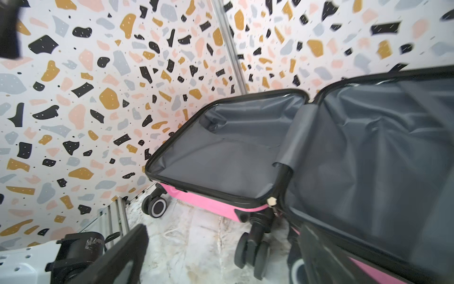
Relative to where the gripper currently aims, the black wheel at (x=240, y=251) lies 2.7 centimetres right and 19.6 centimetres down.
Seen from the camera, the black wheel at (x=240, y=251) lies at a depth of 27.7 centimetres.
